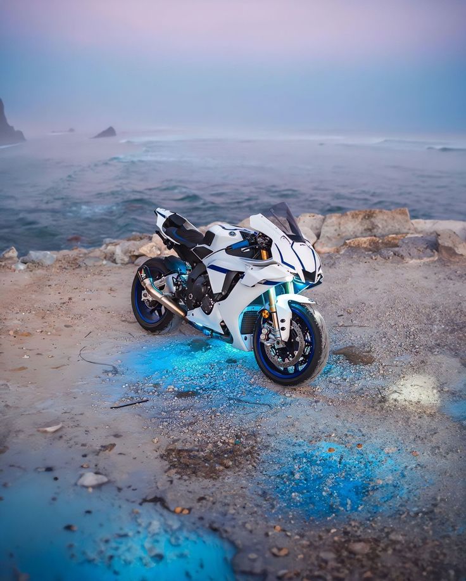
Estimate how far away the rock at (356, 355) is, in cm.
416.0
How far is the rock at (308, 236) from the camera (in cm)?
760.2
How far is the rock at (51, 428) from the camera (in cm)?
301.4
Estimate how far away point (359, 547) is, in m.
2.215
